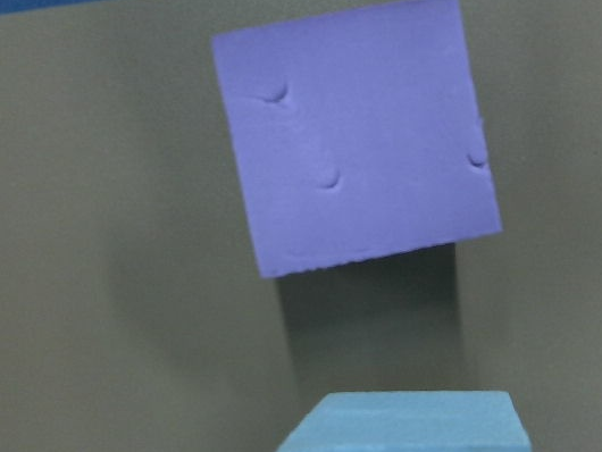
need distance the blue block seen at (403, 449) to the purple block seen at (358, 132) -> ~7.4 centimetres.
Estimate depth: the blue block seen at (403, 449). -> ~11.6 centimetres.
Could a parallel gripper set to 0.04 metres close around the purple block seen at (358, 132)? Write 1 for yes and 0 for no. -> 0
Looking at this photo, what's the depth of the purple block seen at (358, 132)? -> ~12.8 centimetres.
